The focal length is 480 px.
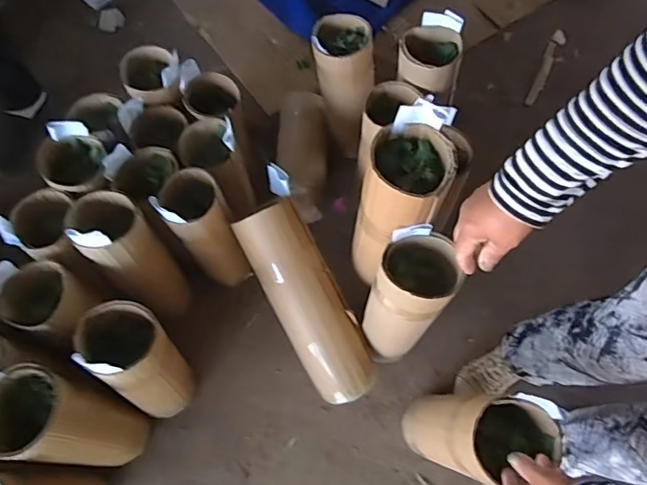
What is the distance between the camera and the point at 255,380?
1.091 metres

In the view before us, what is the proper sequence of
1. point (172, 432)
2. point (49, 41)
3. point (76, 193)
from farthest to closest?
point (49, 41)
point (172, 432)
point (76, 193)

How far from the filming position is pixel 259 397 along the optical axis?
107.8 cm

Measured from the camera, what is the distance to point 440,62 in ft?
3.403

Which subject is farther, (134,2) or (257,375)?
(134,2)

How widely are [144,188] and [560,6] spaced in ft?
4.962

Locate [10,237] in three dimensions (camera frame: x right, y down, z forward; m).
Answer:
(-0.545, -0.009, 0.839)

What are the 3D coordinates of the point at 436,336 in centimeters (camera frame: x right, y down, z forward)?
(25.8, 21.7, 110.5)

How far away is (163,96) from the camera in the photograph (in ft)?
3.340

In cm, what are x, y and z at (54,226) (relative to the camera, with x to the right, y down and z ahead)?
(-51.5, -3.0, 92.1)

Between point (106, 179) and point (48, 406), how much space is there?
0.411m

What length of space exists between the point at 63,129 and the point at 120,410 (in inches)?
21.38

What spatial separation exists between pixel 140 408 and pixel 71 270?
295mm

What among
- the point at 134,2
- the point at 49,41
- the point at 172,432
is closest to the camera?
the point at 172,432

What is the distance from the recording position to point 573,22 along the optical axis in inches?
62.81

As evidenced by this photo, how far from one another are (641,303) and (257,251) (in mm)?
645

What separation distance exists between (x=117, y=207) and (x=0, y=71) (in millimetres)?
659

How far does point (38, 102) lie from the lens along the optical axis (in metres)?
1.314

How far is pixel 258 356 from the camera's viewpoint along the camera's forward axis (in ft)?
3.652

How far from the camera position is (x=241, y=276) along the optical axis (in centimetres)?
116.0

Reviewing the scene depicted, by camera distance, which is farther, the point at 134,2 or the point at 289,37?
the point at 134,2

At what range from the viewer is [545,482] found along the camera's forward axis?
54.3 centimetres

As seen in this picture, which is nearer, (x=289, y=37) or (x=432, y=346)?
(x=432, y=346)
